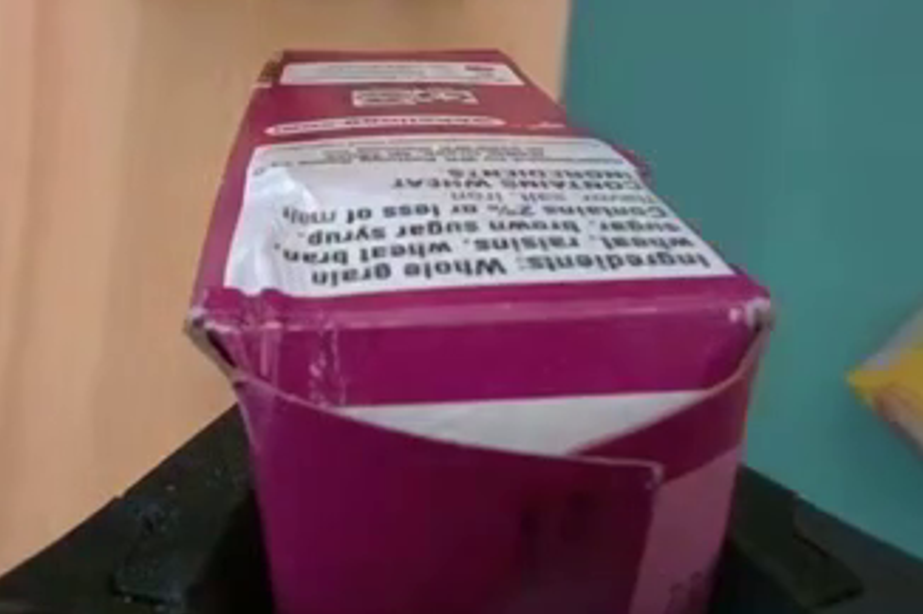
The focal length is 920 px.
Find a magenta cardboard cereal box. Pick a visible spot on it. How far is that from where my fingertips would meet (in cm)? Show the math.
Where the fingertips would meet: pixel (433, 421), depth ~ 11.0 cm
Magenta cardboard cereal box: pixel (479, 355), depth ~ 6.0 cm
Ahead = object depth - fingertip depth = 6.0 - 11.0 = -5.0 cm
Right of the fingertips ~ -0.2 cm
Down from the fingertips ~ -1.3 cm
Total distance = sqrt(ahead**2 + right**2 + down**2) = sqrt((-5.0)**2 + (-0.2)**2 + (-1.3)**2) = 5.2 cm
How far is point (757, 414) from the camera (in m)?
0.270
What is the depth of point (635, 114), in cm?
28.0
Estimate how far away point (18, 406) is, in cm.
24.5
